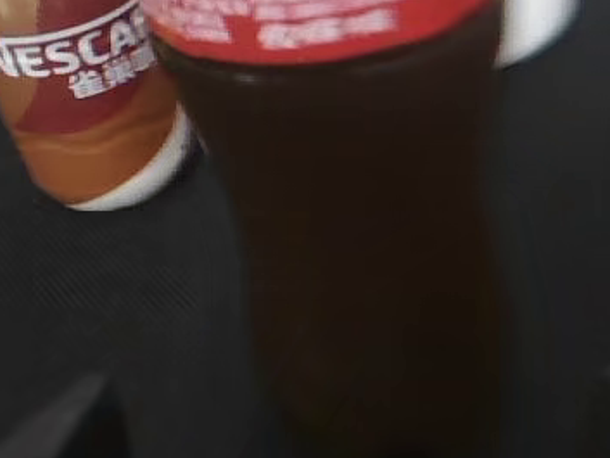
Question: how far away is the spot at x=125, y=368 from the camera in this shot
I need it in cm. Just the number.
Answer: 20.6

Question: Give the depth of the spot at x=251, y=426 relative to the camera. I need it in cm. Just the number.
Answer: 18.9

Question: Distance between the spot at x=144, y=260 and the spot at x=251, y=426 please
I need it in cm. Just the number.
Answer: 6.5

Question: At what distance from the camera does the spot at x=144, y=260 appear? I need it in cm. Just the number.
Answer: 23.3

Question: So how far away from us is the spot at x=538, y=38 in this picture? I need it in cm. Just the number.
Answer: 28.9

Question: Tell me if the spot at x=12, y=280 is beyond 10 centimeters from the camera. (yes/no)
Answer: Yes.

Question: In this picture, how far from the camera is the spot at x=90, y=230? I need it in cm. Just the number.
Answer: 24.5

